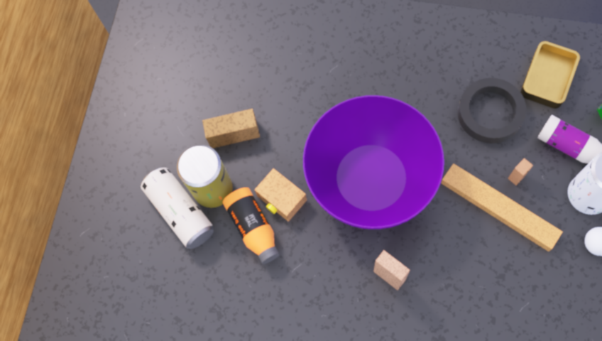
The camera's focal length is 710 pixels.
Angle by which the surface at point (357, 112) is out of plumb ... 25 deg
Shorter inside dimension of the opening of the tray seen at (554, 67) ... 6.1 centimetres
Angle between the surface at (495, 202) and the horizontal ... 0 deg
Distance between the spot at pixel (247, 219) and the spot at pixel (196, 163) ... 12.1 centimetres
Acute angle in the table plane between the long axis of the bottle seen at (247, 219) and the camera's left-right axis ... 61 deg
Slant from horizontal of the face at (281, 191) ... 0 deg
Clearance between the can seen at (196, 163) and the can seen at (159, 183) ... 0.4 centimetres
